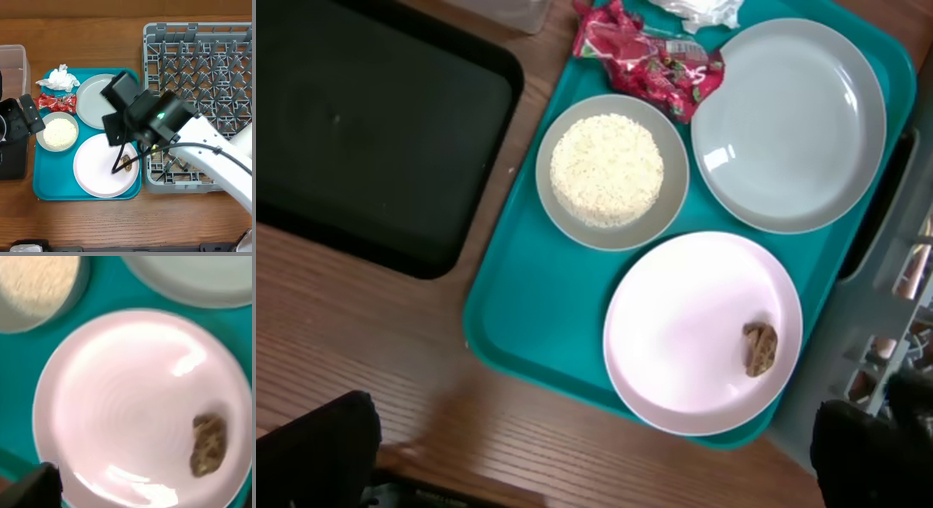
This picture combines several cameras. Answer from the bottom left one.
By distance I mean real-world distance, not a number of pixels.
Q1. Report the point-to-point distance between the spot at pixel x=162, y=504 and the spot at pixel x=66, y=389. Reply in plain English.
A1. The distance of the spot at pixel x=162, y=504 from the spot at pixel x=66, y=389 is about 0.129 m.

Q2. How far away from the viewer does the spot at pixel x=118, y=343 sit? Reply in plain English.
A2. The depth of the spot at pixel x=118, y=343 is 0.293 m.

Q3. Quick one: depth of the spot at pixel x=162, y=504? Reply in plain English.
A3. The spot at pixel x=162, y=504 appears at a camera distance of 0.303 m.

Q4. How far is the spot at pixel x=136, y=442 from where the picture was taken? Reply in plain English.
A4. The depth of the spot at pixel x=136, y=442 is 0.304 m.

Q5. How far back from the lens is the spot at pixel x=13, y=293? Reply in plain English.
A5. The camera is separated from the spot at pixel x=13, y=293 by 0.316 m.

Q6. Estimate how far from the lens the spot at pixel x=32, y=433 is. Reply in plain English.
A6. In camera coordinates, the spot at pixel x=32, y=433 has a depth of 0.336 m.

